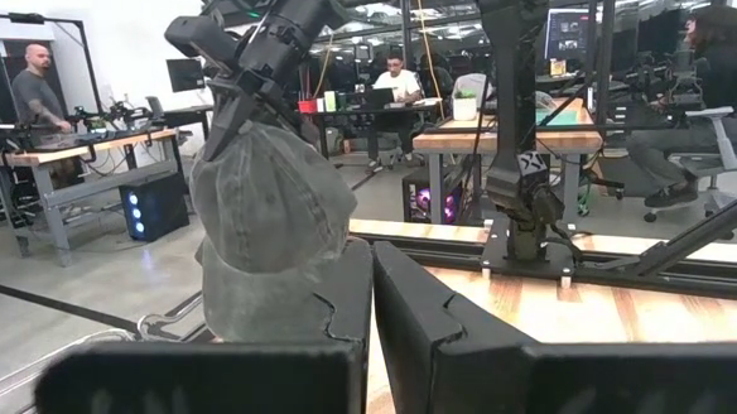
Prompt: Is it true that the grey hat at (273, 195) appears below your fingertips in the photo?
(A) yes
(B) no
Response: (B)

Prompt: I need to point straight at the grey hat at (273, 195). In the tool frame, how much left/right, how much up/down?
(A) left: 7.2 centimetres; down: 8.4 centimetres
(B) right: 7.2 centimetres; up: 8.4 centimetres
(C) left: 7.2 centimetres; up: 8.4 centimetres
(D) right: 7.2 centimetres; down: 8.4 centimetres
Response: (A)

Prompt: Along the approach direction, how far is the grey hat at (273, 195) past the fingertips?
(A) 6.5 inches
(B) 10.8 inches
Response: (B)

